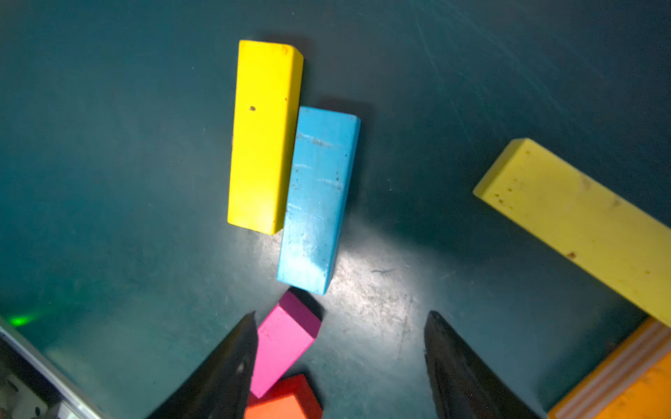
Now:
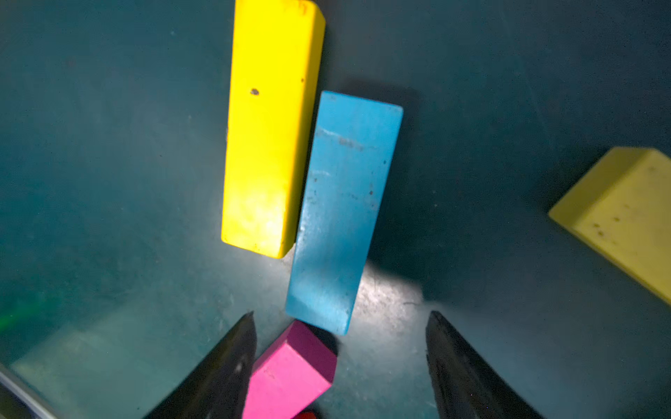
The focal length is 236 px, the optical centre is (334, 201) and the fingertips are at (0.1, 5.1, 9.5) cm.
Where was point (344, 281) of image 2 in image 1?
[321, 250]
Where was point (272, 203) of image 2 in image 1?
[266, 191]
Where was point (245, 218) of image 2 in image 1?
[246, 203]
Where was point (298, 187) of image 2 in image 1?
[285, 178]
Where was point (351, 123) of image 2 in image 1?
[321, 128]
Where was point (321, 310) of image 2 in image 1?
[304, 276]
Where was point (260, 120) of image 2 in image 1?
[256, 129]
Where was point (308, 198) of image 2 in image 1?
[292, 185]
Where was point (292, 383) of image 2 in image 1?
[283, 339]
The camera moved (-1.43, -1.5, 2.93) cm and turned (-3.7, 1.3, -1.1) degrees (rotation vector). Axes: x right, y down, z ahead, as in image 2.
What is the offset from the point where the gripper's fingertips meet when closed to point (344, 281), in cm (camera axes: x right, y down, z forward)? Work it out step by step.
In image 1: (321, 250)
Lens distortion: small
Corrected for the turn = (321, 250) rotated by (3.7, -1.3, 1.1) degrees = (315, 234)
Shift in y = 234 − 281 = -47 px
Pixels from centre = 234 − 201 = 33 px
Depth = (focal length × move down − pixels from centre × move ahead) / shift = (236 × (-1.5) − 33 × 2.93) / (-47) = (-354 − 96.69) / (-47) = -450.69 / (-47) = 9.6 cm
Right of the camera ≈ 0.4 cm
Down from the camera ≈ 3.0 cm
From the fingertips = (right, down, depth) − fingertips = (0.4, 3.0, 9.6) − (0.1, 5.1, 9.5) = (0.3, -2.1, 0.1) cm
Between the fingers? maybe
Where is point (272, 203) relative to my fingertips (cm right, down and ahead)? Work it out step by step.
In image 1: (266, 191)
Lens distortion: small
Corrected for the turn = (266, 191) rotated by (3.7, -1.3, 1.1) degrees = (260, 174)
Shift in y = 174 − 203 = -29 px
Pixels from centre = 174 − 201 = -27 px
Depth = (focal length × move down − pixels from centre × move ahead) / shift = (236 × (-1.5) − (-27) × 2.93) / (-29) = (-354 − (-79.11)) / (-29) = -274.89 / (-29) = 9.5 cm
Right of the camera = (x − centre x) × depth / focal length = (272 − 334) × 9.5 / 236 = -2.5 cm
Down from the camera = (y − centre y) × depth / focal length = (203 − 201) × 9.5 / 236 = 0.1 cm
From the fingertips = (right, down, depth) − fingertips = (-2.5, 0.1, 9.5) − (0.1, 5.1, 9.5) = (-2.6, -5.0, 0.0) cm
Between the fingers? no
